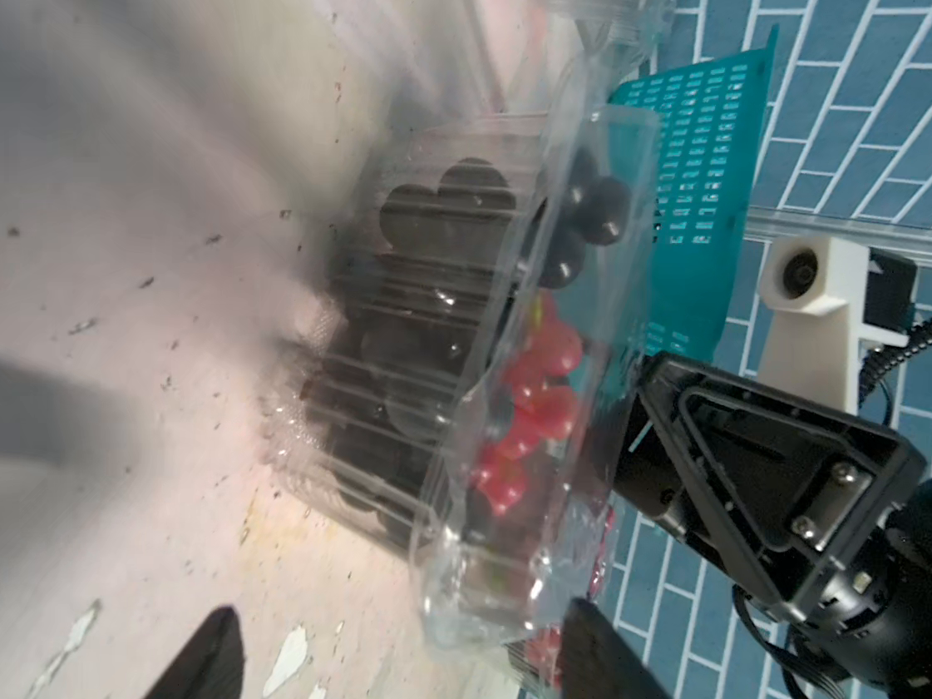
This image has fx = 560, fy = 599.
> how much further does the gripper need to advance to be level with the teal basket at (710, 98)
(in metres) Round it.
About 0.33 metres.
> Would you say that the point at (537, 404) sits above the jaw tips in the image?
Yes.
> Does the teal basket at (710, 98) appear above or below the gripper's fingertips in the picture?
In the picture, the teal basket at (710, 98) is above the gripper's fingertips.
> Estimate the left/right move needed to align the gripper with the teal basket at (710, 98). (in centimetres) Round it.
Maybe 21 centimetres right.
